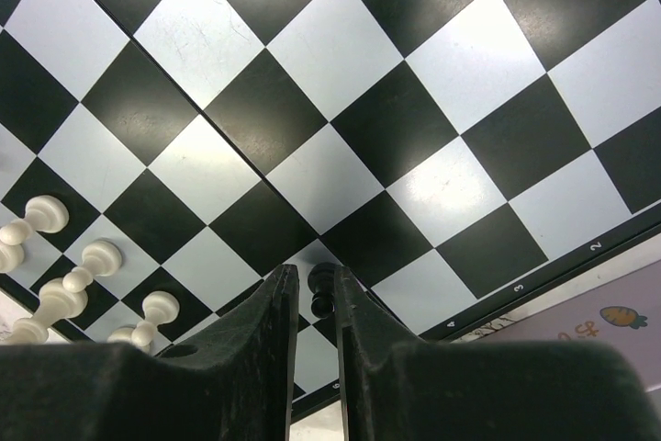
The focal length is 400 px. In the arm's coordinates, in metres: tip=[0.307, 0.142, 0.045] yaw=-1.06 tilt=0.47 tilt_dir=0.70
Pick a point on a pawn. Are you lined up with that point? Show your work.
Pawn: at (47, 216)
Where the gripper would land: (319, 256)
Error right in the picture ≈ -0.108 m
Error up in the picture ≈ 0.017 m
Picture right, in the arm's axes = (cos(yaw), sin(yaw)) = (cos(-1.06), sin(-1.06)) = (0.489, -0.872)
Picture up, in the arm's axes = (-sin(yaw), cos(yaw)) = (0.872, 0.489)
Move = error right × picture right + error up × picture up = -0.108 × (0.489, -0.872) + 0.017 × (0.872, 0.489) = (-0.038, 0.102) m
New position = tip + move = (0.307, 0.142) + (-0.038, 0.102) = (0.269, 0.244) m
Length of the move = √((-0.038)² + 0.102²) = 0.109 m
Lined up (within 0.02 m)? 0.109 ≥ 0.02, so no
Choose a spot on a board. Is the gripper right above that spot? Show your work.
Board: at (444, 144)
Where the gripper would land: (319, 256)
Error right in the picture ≈ 0.045 m
Error up in the picture ≈ 0.046 m
Picture right, in the arm's axes = (cos(yaw), sin(yaw)) = (cos(-1.06), sin(-1.06)) = (0.489, -0.872)
Picture up, in the arm's axes = (-sin(yaw), cos(yaw)) = (0.872, 0.489)
Move = error right × picture right + error up × picture up = 0.045 × (0.489, -0.872) + 0.046 × (0.872, 0.489) = (0.062, -0.017) m
New position = tip + move = (0.307, 0.142) + (0.062, -0.017) = (0.369, 0.125) m
Length of the move = √(0.062² + (-0.017)²) = 0.064 m
Lined up (within 0.02 m)? 0.064 ≥ 0.02, so no
